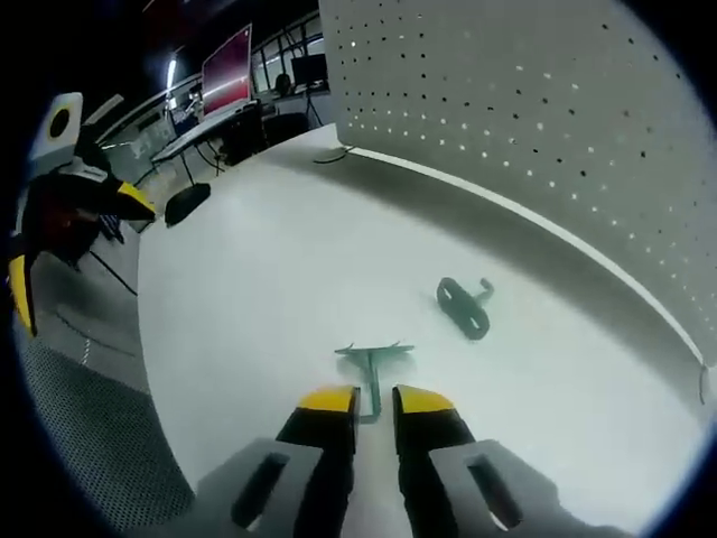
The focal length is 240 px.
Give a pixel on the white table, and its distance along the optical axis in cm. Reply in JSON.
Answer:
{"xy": [258, 281], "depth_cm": 18.2}

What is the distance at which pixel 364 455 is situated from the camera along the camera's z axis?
9.8cm

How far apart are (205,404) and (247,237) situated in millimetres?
172

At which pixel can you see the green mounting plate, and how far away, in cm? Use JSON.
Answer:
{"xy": [465, 305], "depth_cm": 13.5}

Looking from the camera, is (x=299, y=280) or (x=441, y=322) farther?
(x=299, y=280)

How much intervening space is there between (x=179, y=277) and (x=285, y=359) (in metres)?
0.18

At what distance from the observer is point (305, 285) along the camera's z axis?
0.578ft

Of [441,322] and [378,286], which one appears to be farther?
[378,286]

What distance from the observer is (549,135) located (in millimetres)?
138

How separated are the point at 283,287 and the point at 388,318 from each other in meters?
0.09

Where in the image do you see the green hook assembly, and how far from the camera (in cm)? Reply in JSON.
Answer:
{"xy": [374, 362], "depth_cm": 12.9}

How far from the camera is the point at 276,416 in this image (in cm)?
11.3

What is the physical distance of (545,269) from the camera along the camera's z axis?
0.544 feet

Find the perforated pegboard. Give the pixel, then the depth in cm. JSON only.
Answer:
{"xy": [539, 123], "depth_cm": 13.8}

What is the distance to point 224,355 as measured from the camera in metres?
0.14

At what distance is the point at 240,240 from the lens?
0.22 m

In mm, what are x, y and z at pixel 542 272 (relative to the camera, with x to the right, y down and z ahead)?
(145, -2, 164)

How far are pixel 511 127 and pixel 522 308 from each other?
16.5 cm

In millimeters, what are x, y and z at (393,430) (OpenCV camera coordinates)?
(11, 83, 106)

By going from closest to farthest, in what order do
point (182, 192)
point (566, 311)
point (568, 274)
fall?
point (566, 311) → point (568, 274) → point (182, 192)

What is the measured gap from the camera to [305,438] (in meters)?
0.06
